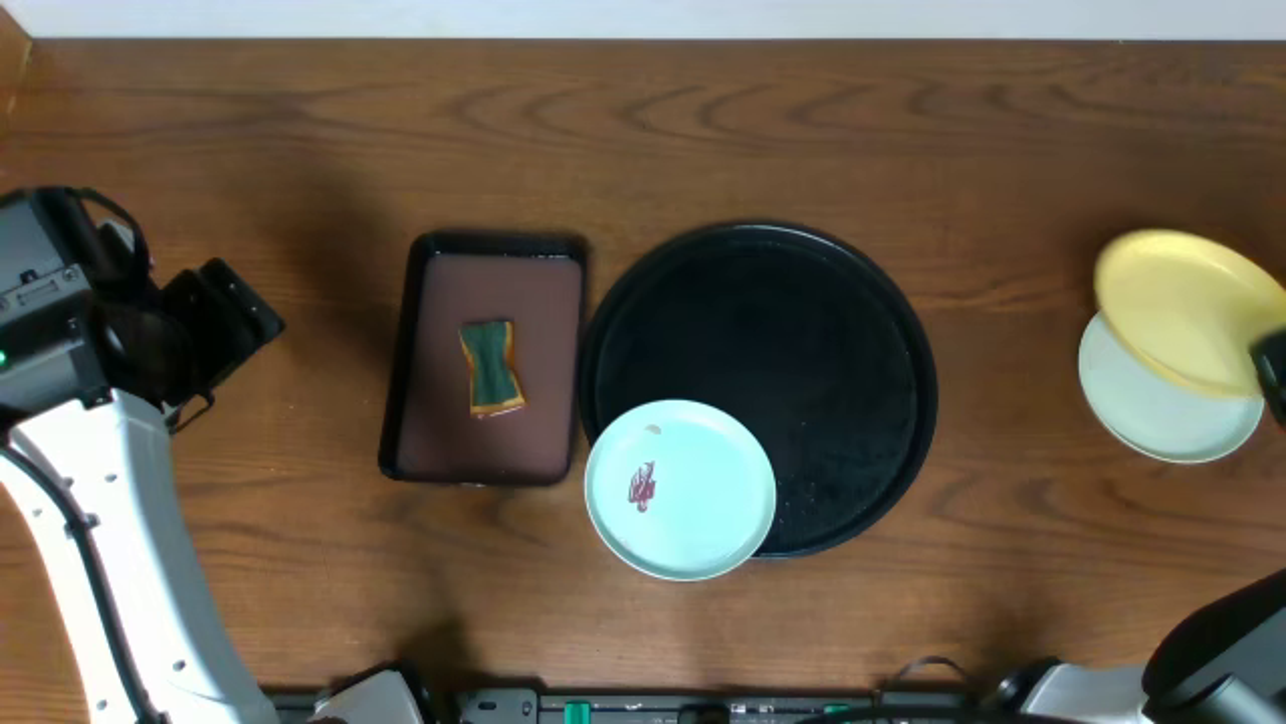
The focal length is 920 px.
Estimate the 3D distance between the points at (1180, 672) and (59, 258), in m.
0.62
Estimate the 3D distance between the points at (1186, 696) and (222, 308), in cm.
60.8
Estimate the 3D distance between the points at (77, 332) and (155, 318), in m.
0.13
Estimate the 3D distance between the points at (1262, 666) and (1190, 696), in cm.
3.7
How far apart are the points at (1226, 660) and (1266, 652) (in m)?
0.02
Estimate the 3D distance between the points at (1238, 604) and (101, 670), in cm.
53.6
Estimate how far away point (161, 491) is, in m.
0.44
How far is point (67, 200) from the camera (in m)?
0.52
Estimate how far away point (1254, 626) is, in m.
0.43
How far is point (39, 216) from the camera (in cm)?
48.9
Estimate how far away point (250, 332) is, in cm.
61.7
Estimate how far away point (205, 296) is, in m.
0.61
